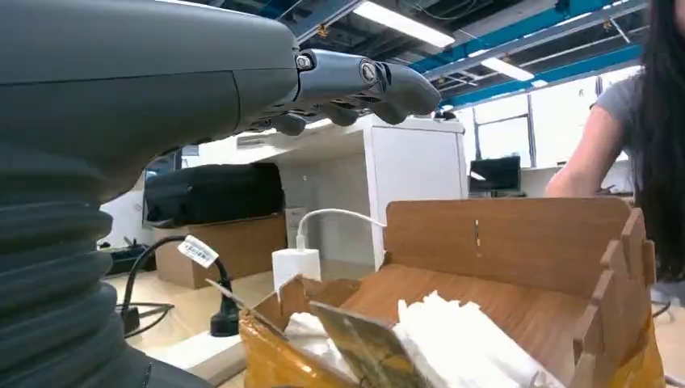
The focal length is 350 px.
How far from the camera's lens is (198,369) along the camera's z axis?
26.6 cm

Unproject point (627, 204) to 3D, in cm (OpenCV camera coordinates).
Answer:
(16.2, 0.5, 19.7)

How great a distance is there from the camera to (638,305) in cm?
17.3

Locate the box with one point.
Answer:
[501, 242]

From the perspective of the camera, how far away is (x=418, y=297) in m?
0.272

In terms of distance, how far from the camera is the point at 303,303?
28.1cm

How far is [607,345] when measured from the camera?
0.481 feet

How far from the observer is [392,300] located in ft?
0.919

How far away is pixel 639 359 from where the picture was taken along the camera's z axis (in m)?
0.164

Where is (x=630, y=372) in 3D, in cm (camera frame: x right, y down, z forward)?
(12.8, 7.8, 15.3)

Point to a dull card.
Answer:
[368,351]

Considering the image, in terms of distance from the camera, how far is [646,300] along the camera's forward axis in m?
0.182
